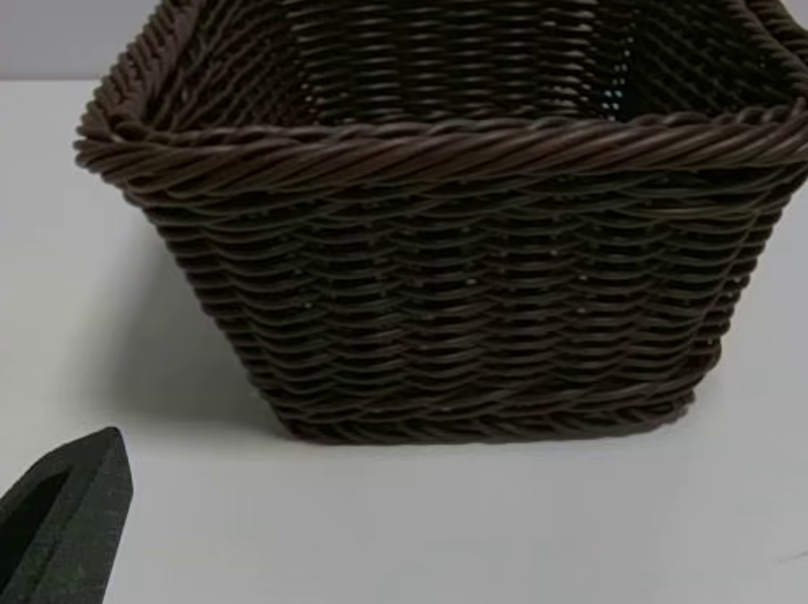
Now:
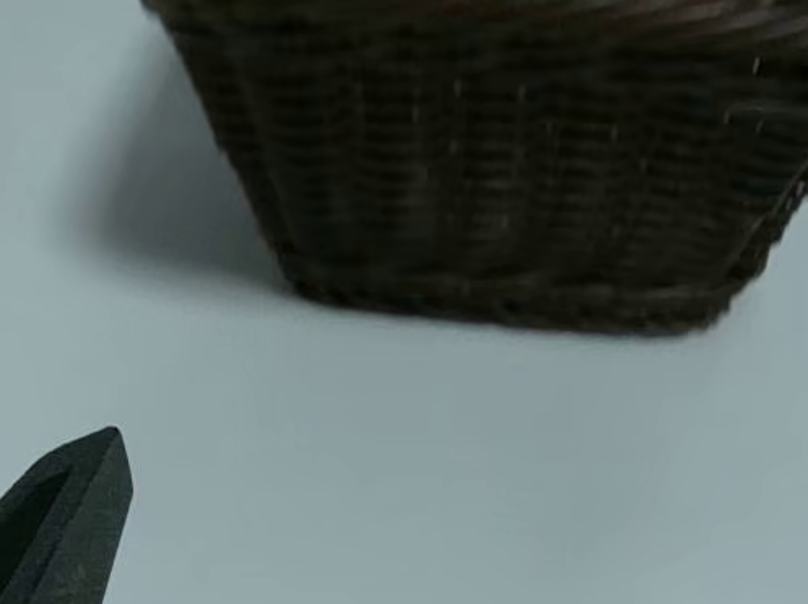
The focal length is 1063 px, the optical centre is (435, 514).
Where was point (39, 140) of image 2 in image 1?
[53, 327]
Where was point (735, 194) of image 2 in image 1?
[674, 292]
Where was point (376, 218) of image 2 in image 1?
[353, 355]
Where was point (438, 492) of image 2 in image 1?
[434, 596]
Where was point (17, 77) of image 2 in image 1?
[31, 275]
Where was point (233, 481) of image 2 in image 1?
out of view
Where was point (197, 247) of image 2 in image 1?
[200, 403]
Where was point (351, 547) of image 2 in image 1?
out of view
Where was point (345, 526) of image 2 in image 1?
out of view
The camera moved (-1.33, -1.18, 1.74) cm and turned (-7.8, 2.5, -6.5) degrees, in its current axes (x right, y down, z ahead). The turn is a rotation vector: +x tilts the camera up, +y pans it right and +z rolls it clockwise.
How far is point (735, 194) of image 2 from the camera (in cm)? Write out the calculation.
Match in image 1: (674, 292)
Lens distortion: small
Without the rotation = (674, 292) rotated by (7.8, -2.5, 6.5) degrees = (666, 166)
Shift in x = 666 - 735 = -69 px
Pixels from centre = 666 - 435 = 231 px
Depth = (focal length * move right - pixels from centre * move ahead) / shift = (1063 * (-1.33) - 231 * 1.74) / (-69) = (-1413.79 - 401.94) / (-69) = -1815.73 / (-69) = 26.3 cm
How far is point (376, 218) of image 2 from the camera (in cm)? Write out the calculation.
Match in image 1: (353, 355)
Lens distortion: small
Without the rotation = (353, 355) rotated by (7.8, -2.5, 6.5) degrees = (331, 191)
Shift in x = 331 - 376 = -45 px
Pixels from centre = 331 - 435 = -104 px
Depth = (focal length * move right - pixels from centre * move ahead) / shift = (1063 * (-1.33) - (-104) * 1.74) / (-45) = (-1413.79 - (-180.96)) / (-45) = -1232.83 / (-45) = 27.4 cm
